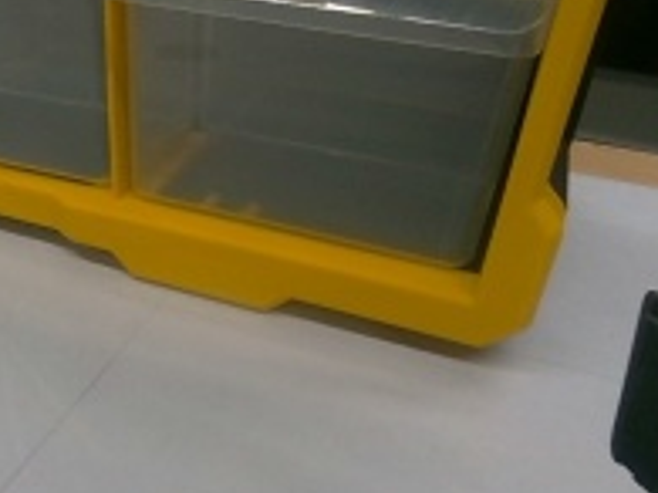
Operator: Give me the range from the camera to the surface at (x=28, y=356).
Robot: The depth is 0.206 m.
Operator: Is the gap between the camera and the surface at (x=21, y=285) smaller than 0.58 m? Answer yes or no.
Robot: yes
Operator: how far apart the surface at (x=430, y=322) and the surface at (x=450, y=65)
Robot: They're about 0.073 m apart.
Operator: From this vantage point, how far off is the surface at (x=433, y=386)?
Robot: Approximately 0.220 m.
